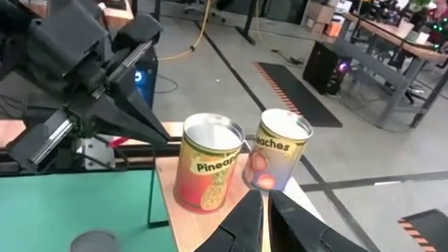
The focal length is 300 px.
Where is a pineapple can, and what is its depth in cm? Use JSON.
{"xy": [206, 164], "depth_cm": 31.3}
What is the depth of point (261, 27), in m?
4.705
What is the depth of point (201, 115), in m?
0.337
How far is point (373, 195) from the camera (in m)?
2.107
